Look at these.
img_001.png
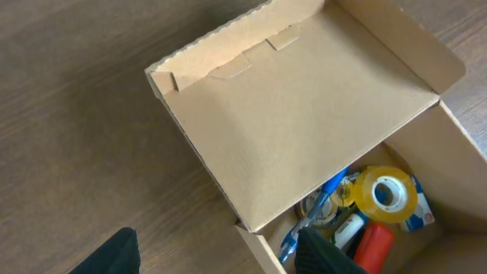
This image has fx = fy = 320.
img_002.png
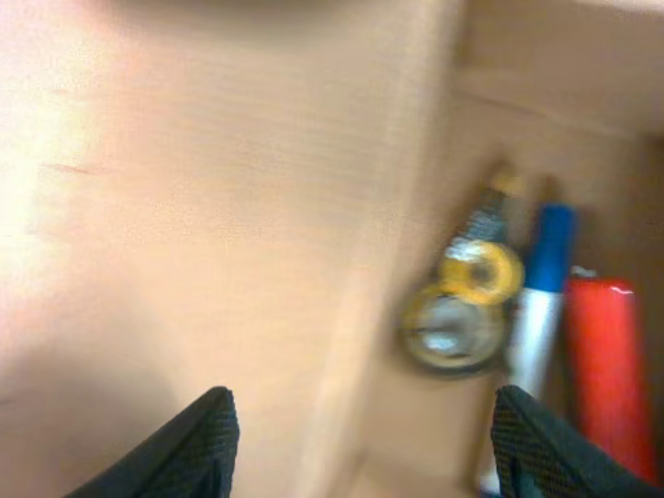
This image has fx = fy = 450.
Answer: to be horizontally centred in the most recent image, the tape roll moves left.
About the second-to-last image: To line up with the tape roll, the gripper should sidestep right.
